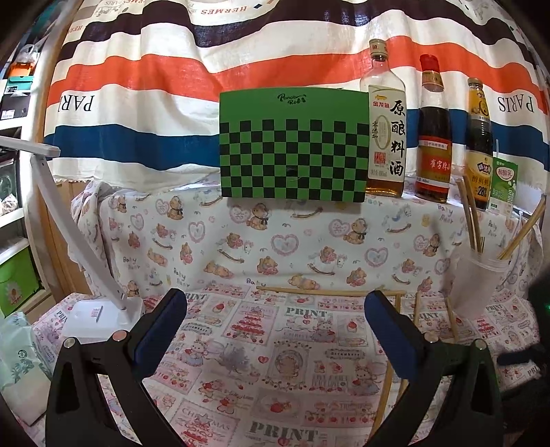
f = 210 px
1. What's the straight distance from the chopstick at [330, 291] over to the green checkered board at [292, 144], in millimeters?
About 211 mm apart.
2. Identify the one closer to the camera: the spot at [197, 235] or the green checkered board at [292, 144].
Should be the green checkered board at [292, 144].
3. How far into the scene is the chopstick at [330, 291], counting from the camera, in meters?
0.296 m, roughly.
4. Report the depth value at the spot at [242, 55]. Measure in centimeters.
It's about 23.7 cm away.
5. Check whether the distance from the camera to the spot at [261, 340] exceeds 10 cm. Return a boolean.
true
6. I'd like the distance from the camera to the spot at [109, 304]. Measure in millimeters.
Close to 214 mm.
